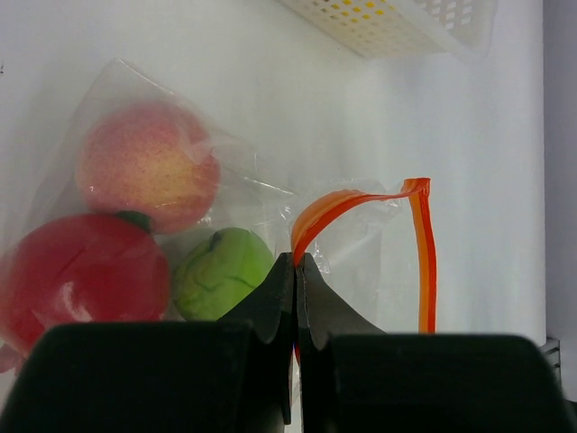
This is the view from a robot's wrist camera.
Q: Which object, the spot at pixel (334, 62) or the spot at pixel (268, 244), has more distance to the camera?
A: the spot at pixel (334, 62)
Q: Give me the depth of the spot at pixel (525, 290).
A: 22.1 inches
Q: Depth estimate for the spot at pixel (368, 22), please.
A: 10.8 inches
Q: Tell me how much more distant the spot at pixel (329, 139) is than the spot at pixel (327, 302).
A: 9.1 inches
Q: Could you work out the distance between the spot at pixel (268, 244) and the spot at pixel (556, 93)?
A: 25.8 inches
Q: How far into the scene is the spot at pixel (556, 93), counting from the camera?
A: 24.9 inches
